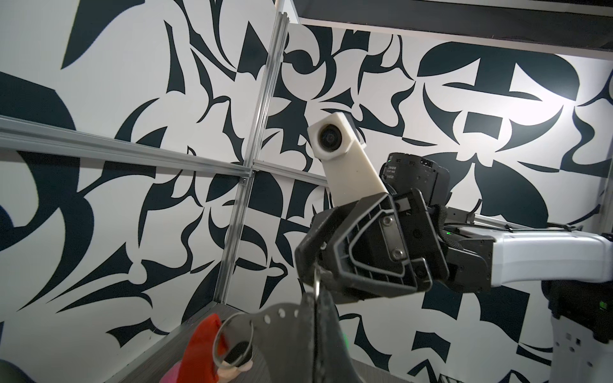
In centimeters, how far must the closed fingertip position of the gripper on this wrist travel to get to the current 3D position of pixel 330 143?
12.3

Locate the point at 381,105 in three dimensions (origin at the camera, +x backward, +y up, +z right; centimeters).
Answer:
(-69.8, 23.8, 21.8)

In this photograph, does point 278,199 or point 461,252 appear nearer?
point 461,252

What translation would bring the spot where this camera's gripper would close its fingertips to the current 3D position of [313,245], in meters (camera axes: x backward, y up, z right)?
(-0.032, 0.017, 0.000)

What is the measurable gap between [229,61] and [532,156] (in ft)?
2.895

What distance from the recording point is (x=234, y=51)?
1.896 ft

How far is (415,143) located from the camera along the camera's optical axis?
674mm

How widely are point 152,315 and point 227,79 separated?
0.576 meters

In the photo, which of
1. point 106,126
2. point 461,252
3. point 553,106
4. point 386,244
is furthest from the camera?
point 553,106

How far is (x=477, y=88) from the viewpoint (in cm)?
64.8

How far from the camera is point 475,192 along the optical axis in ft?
2.088

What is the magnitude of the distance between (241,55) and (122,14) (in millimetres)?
317

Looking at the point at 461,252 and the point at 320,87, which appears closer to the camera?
the point at 461,252

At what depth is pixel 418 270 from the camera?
0.492 feet

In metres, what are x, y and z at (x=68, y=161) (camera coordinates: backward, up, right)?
(-0.305, 0.029, -0.351)

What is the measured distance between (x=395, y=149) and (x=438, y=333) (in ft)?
1.748

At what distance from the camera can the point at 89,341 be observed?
15.07 inches

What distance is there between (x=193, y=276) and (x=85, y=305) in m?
0.264

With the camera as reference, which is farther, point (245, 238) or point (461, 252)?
point (245, 238)

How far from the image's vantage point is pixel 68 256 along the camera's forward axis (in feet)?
1.086

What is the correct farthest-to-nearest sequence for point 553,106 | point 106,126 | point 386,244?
point 553,106
point 106,126
point 386,244

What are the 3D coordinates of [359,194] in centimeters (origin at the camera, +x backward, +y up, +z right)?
(-17.7, -0.9, 3.8)

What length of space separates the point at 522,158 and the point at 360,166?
0.720 meters

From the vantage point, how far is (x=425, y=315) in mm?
645

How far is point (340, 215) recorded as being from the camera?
169 millimetres

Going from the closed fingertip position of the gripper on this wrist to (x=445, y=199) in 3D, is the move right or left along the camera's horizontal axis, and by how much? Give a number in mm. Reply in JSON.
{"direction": "right", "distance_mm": 152}

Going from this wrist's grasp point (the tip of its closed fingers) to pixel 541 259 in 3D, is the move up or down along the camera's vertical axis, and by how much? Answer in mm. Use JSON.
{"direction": "down", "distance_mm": 30}
